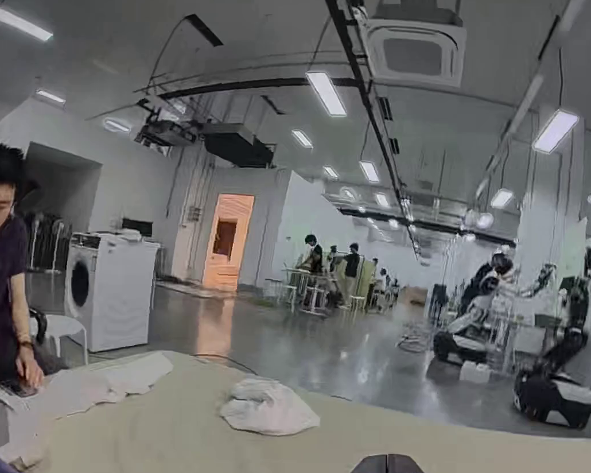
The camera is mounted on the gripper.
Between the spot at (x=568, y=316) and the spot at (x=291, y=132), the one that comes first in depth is the spot at (x=568, y=316).
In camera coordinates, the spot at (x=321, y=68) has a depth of 16.0ft.
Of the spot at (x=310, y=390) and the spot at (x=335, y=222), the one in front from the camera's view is the spot at (x=310, y=390).
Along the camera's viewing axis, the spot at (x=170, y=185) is 25.1ft out.
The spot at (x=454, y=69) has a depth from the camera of 9.9ft.
